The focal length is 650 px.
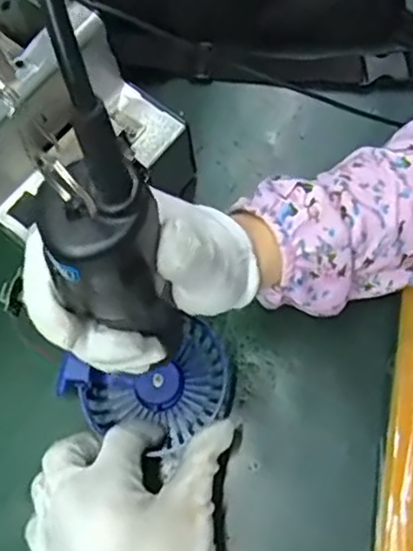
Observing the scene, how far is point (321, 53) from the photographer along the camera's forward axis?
49.5 cm

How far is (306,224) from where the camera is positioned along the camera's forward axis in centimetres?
33.1

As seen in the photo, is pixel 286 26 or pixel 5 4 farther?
pixel 286 26

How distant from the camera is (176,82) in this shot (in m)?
0.502

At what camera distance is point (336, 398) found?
1.415ft

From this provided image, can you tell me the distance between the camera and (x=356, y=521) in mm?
415

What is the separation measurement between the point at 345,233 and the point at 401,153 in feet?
0.233

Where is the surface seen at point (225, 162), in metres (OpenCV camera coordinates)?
(0.014, -0.085, 0.477)

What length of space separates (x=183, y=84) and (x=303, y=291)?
0.225m

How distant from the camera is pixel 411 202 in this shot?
357 millimetres

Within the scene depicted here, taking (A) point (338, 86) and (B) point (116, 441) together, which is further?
(A) point (338, 86)

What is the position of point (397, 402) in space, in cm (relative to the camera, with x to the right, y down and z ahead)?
(12.0, 7.8, 42.5)

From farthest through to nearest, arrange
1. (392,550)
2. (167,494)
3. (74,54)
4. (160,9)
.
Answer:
(160,9) > (392,550) > (167,494) > (74,54)

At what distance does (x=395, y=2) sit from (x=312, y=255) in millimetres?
259

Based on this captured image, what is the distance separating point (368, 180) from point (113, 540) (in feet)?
0.747

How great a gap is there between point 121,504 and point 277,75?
326mm

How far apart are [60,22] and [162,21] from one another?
35.5 centimetres

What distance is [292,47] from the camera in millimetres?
493

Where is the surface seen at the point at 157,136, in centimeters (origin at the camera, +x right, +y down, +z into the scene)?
(-3.0, -8.7, 40.1)

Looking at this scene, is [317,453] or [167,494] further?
[317,453]

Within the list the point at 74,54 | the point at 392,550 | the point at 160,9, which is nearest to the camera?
the point at 74,54

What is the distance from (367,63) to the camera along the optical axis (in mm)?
478

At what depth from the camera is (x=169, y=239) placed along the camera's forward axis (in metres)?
0.224
